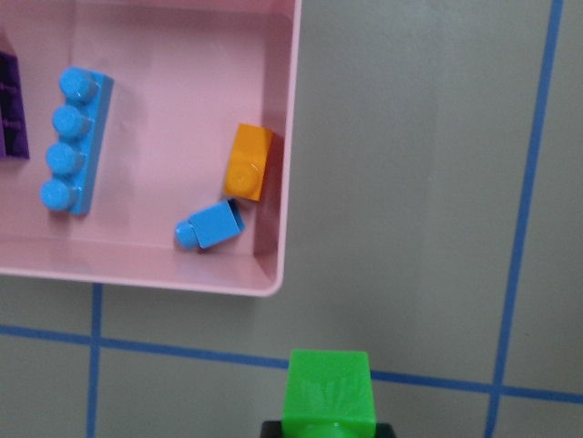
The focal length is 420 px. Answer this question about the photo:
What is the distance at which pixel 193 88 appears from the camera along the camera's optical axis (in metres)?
0.389

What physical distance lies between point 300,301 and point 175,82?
0.768 feet

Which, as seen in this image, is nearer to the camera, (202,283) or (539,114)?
(202,283)

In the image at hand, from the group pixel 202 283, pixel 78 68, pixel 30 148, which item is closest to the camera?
pixel 202 283

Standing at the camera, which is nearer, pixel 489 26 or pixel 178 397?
pixel 489 26

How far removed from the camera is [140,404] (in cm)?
41.0

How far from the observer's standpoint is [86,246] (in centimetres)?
39.1

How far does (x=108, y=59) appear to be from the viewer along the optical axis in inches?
15.42

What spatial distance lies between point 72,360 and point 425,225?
364mm

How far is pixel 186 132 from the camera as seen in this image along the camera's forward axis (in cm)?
39.3

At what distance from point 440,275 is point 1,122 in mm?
418

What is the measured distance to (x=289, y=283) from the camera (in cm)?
39.5

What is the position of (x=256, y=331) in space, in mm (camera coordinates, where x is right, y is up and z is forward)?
(-34, -108, 400)

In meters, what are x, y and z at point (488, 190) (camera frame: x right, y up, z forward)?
(0.177, 0.025, 0.381)

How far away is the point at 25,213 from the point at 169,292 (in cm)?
16.1

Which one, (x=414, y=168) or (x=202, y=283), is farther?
(x=414, y=168)

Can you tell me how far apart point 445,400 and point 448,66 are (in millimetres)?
306

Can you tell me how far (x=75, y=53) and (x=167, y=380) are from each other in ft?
1.056

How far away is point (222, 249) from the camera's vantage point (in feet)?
1.300

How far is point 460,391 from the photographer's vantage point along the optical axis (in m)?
0.391

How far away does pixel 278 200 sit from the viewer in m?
0.386

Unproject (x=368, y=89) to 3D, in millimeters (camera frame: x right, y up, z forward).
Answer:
(69, 116, 383)

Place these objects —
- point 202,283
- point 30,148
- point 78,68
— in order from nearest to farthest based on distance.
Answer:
point 202,283 < point 78,68 < point 30,148
